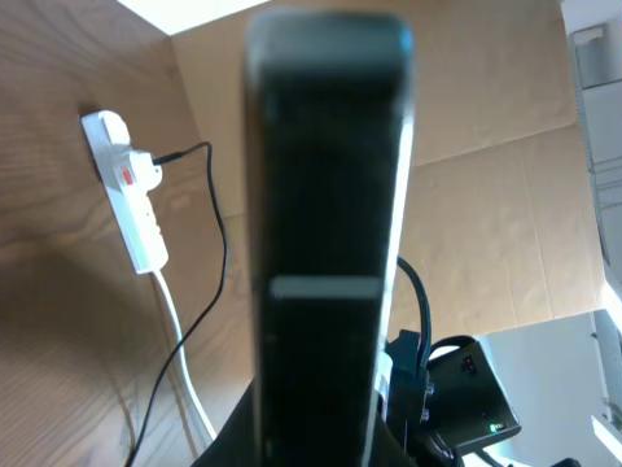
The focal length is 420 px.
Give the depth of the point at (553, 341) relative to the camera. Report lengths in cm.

351.1 centimeters

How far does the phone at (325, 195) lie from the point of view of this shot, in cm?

4.5 centimeters

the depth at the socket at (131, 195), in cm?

53.1 centimeters

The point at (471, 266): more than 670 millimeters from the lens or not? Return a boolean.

true

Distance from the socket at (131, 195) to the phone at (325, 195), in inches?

21.2 inches

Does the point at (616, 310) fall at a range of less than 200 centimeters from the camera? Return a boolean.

false

